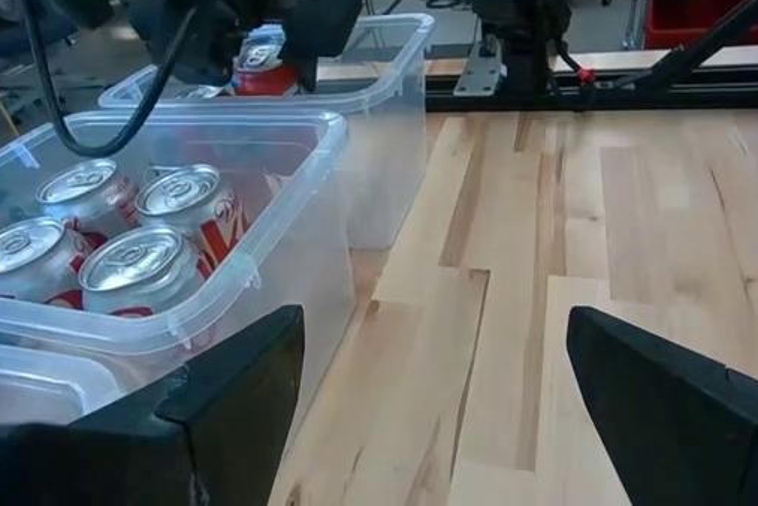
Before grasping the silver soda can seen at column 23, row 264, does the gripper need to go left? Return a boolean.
True
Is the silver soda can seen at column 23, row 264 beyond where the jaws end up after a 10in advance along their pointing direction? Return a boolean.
False
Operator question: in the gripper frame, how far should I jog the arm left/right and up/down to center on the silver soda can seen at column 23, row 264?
Left by 8.6in; down by 1.9in
